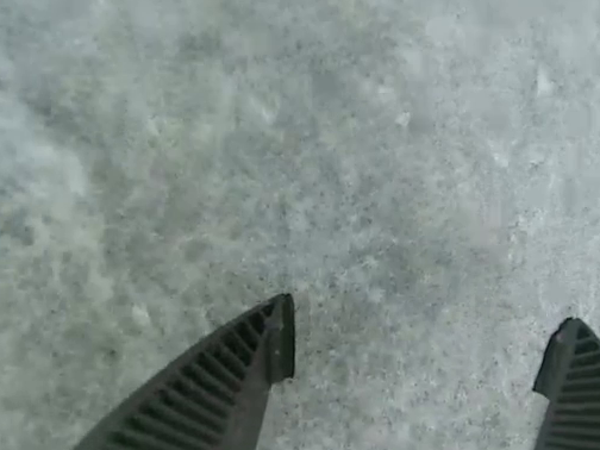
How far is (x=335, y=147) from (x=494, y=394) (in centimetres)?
8.3

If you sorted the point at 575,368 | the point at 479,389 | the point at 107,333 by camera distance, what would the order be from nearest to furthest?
the point at 575,368 → the point at 107,333 → the point at 479,389

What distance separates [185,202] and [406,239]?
0.198 feet

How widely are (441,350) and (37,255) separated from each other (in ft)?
0.344

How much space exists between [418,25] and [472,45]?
1.8cm

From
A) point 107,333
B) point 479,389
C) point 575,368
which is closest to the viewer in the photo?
point 575,368

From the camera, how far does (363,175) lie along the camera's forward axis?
147mm

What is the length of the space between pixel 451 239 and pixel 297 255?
0.150 ft

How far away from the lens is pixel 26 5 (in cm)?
13.1

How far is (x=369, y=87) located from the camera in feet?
0.493

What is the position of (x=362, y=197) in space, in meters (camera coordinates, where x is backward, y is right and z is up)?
(-0.146, 0.017, 0.008)

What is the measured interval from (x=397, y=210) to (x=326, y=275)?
27mm

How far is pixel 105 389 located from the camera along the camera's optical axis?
0.127 m

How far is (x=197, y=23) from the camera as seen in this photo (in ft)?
0.460

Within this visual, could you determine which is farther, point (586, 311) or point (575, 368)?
point (586, 311)

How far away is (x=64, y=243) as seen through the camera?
128 mm

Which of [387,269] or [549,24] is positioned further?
[549,24]

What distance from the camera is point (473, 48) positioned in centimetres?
15.9

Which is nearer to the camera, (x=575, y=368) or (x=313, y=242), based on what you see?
(x=575, y=368)

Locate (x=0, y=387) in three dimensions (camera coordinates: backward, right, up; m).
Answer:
(-0.121, -0.065, -0.036)

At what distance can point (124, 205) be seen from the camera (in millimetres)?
132

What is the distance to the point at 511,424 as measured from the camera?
0.151m

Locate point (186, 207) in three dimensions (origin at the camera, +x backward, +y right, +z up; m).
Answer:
(-0.135, -0.028, 0.004)
